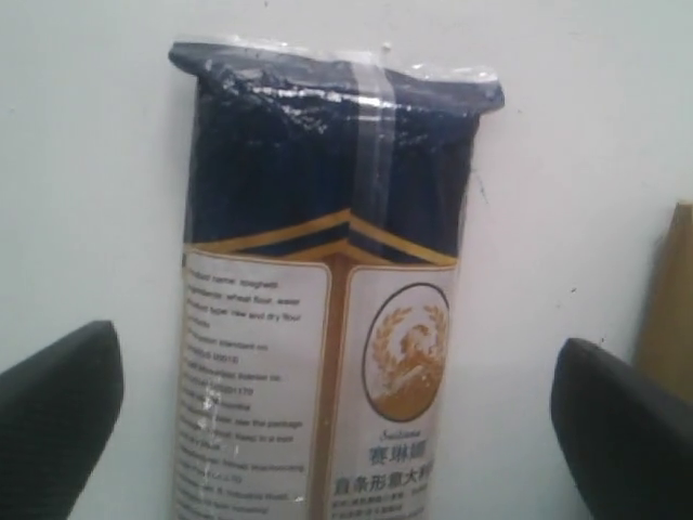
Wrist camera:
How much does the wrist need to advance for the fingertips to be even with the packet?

0.03 meters

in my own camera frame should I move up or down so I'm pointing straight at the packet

up

